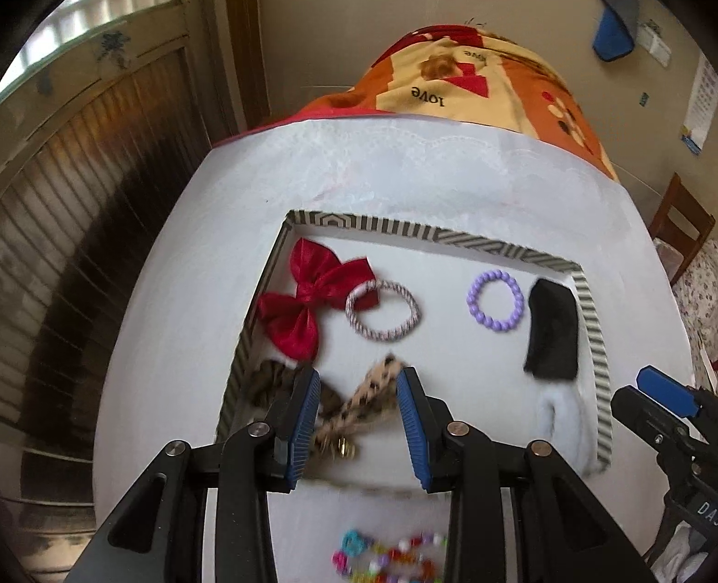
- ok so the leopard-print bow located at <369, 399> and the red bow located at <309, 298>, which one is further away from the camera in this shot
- The red bow
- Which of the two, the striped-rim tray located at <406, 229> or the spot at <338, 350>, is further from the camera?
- The striped-rim tray located at <406, 229>
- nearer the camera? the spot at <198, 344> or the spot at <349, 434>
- The spot at <349, 434>
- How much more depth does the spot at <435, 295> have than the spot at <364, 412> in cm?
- Approximately 7.9cm
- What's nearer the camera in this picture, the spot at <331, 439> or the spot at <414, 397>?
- The spot at <414, 397>
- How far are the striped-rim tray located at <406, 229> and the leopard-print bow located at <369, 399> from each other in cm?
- Approximately 16.3cm
